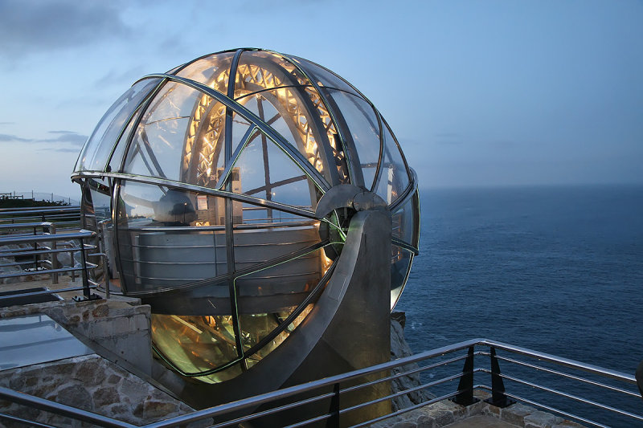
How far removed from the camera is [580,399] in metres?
5.28

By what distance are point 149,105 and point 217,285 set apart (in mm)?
2943

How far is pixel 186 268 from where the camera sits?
7168 millimetres

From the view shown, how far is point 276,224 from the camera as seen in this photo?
7027 millimetres

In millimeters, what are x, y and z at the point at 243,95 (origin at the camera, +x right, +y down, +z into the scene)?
(-1104, -1664, 7379)

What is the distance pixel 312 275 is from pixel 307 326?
0.70 m

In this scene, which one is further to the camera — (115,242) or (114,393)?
(115,242)

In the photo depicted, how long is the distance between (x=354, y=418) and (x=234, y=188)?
3.66 metres

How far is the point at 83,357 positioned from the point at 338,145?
412 cm

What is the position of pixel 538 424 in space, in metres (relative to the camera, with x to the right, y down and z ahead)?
(2.11, 2.05, 5.09)

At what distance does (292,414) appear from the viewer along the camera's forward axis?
7516 millimetres

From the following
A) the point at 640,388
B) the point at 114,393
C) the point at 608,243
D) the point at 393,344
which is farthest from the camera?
the point at 608,243

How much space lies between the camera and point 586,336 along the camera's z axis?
35906mm

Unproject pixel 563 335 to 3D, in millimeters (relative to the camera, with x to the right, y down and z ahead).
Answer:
(16827, 8456, 36500)

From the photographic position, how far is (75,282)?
8656 millimetres

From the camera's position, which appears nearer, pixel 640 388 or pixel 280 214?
pixel 640 388

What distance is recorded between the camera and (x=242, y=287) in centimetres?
705

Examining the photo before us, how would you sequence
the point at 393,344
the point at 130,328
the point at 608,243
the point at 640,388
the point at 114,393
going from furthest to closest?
the point at 608,243
the point at 393,344
the point at 130,328
the point at 114,393
the point at 640,388

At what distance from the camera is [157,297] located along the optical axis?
7438 millimetres

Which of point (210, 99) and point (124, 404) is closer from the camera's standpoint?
point (124, 404)

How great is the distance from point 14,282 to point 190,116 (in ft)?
17.8

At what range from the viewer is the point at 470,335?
35.8 m

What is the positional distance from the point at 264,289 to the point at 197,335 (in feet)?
4.05
